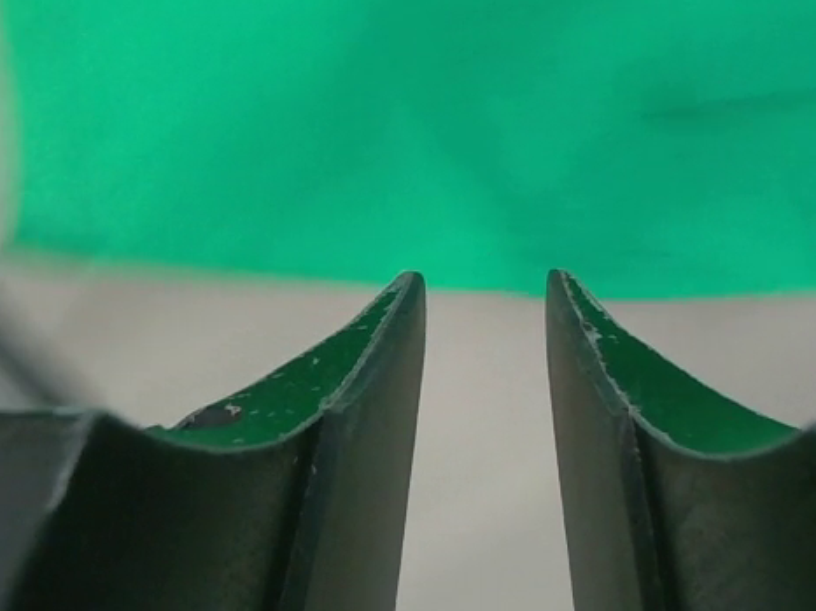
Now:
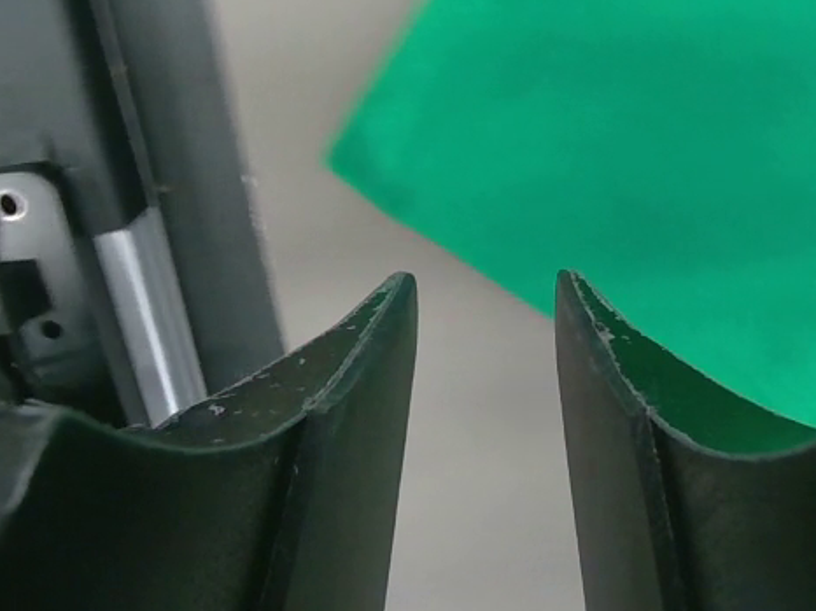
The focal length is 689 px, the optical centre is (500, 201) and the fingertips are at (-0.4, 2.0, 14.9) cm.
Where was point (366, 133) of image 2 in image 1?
[37, 212]
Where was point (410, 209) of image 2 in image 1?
[103, 251]
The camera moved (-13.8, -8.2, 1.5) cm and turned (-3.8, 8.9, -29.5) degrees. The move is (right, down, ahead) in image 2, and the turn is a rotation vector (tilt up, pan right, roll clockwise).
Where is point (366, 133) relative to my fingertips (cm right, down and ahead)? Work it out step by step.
In image 1: (37, 212)
Lens distortion: small
With the camera's turn undone = (37, 212) rotated by (3.8, -8.9, 29.5) degrees = (-63, -125)
Parallax in x = -63 - 366 = -429 px
Pixels from centre = -63 - 500 = -563 px
Depth = (focal length · move right - pixels from centre · move ahead) / parallax = (689 · (-13.8) - (-563) · 1.5) / (-429) = (-9508.2 - (-844.5)) / (-429) = -8663.7 / (-429) = 20.2 cm
Right of the camera = (x - centre x) · depth / focal length = (366 - 500) · 20.2 / 689 = -3.9 cm
Down from the camera = (y - centre y) · depth / focal length = (133 - 201) · 20.2 / 689 = -2.0 cm
Offset = (right, down, depth) - fingertips = (-3.9, -2.0, 20.2) - (-0.4, 2.0, 14.9) = (-3.5, -4.0, 5.3) cm
Between the fingers? no
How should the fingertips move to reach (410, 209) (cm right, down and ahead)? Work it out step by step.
In image 1: (103, 251)
Lens distortion: small
With the camera's turn undone = (103, 251) rotated by (3.8, -8.9, 29.5) degrees = (-11, -45)
Parallax in x = -11 - 410 = -421 px
Pixels from centre = -11 - 500 = -511 px
Depth = (focal length · move right - pixels from centre · move ahead) / parallax = (689 · (-13.8) - (-511) · 1.5) / (-421) = (-9508.2 - (-766.5)) / (-421) = -8741.7 / (-421) = 20.8 cm
Right of the camera = (x - centre x) · depth / focal length = (410 - 500) · 20.8 / 689 = -2.7 cm
Down from the camera = (y - centre y) · depth / focal length = (209 - 201) · 20.8 / 689 = 0.2 cm
Offset = (right, down, depth) - fingertips = (-2.7, 0.2, 20.8) - (-0.4, 2.0, 14.9) = (-2.3, -1.8, 5.9) cm
Between the fingers? no
